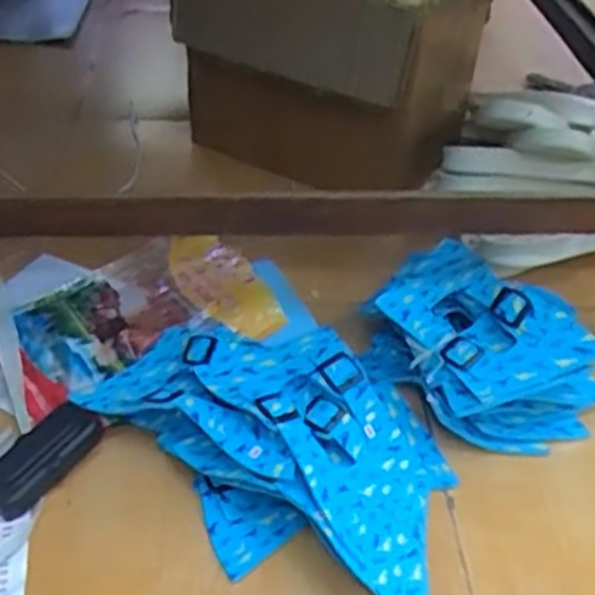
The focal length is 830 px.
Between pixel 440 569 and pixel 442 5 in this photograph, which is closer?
pixel 440 569

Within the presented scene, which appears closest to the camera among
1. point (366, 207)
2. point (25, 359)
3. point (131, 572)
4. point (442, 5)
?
point (131, 572)

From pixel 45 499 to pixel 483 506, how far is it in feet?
1.21

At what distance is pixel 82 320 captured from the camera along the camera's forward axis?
81.6cm

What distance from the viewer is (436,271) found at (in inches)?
32.21

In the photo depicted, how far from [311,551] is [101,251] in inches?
18.00

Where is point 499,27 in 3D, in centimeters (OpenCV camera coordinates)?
(35.3, -47.2, 149.1)

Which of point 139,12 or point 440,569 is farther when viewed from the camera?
point 139,12

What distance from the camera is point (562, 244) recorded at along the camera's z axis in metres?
0.89

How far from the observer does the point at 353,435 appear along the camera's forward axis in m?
0.68

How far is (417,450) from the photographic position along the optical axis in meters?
0.74

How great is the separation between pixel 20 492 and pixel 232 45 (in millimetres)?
596

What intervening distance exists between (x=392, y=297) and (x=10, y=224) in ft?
1.14

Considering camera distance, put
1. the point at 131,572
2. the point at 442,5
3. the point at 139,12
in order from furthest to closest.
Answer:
the point at 139,12, the point at 442,5, the point at 131,572

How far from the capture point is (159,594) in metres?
0.62

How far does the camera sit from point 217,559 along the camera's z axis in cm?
64.4

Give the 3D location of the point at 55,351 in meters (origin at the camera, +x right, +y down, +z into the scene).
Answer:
(-0.233, 0.053, 0.788)

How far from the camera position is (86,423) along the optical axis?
0.70 meters

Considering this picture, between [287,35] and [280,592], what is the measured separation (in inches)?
25.15

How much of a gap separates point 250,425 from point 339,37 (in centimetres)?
47.8

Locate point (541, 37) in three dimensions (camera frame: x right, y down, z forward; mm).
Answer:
(425, -454, 1493)

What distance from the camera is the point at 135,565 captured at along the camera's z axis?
2.086 ft
